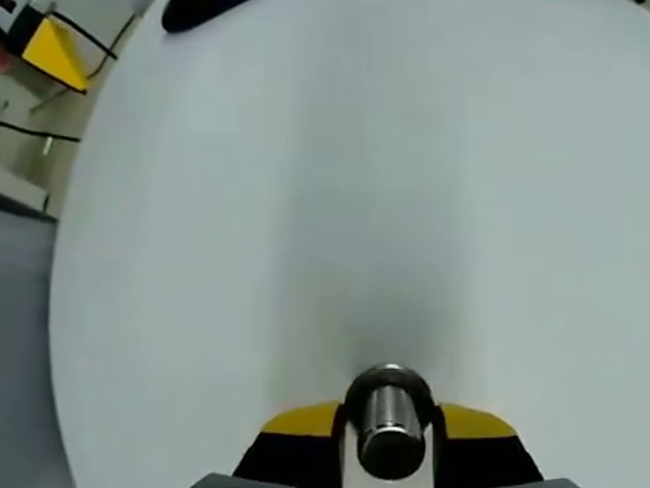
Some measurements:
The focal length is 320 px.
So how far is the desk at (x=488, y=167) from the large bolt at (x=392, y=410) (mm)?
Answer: Somewhere around 127 millimeters.
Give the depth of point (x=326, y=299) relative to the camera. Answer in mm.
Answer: The camera is 147 millimeters from point (x=326, y=299).
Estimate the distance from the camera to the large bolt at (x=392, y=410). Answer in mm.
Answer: 87 millimeters or so.
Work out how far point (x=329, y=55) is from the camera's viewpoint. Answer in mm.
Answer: Roughly 183 millimeters from the viewpoint.
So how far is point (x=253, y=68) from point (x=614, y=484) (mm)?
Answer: About 349 millimeters.
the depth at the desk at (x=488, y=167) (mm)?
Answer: It's 149 millimeters away.
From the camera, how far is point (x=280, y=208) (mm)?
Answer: Roughly 162 millimeters from the viewpoint.
